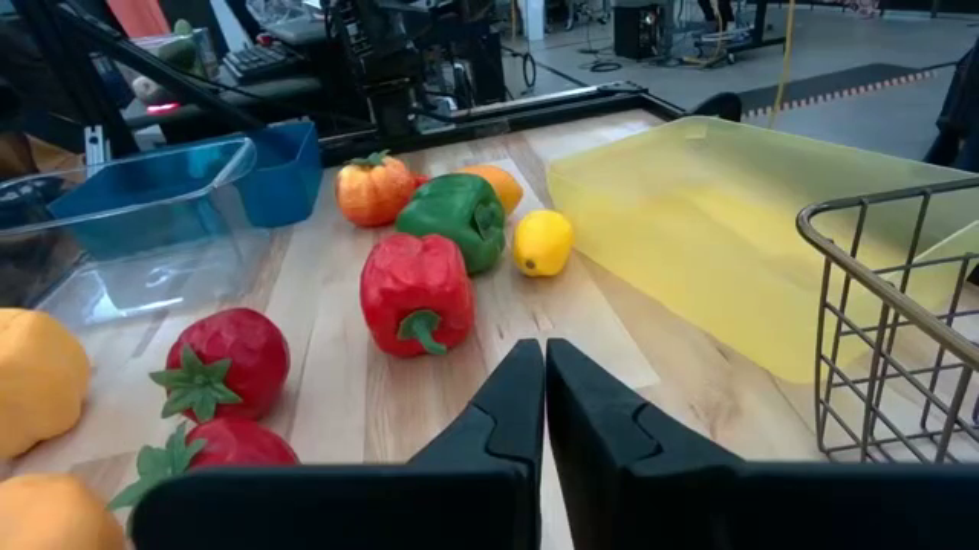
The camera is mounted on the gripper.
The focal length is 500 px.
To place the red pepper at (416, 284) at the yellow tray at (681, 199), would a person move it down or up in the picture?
up
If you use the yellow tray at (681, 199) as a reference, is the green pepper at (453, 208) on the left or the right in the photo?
left
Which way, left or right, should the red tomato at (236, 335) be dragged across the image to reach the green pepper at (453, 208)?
right
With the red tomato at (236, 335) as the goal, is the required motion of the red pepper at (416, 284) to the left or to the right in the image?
left
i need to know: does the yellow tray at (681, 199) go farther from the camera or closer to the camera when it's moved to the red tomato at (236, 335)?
closer
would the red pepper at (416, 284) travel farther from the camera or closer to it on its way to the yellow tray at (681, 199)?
farther
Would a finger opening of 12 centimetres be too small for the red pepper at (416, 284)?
no
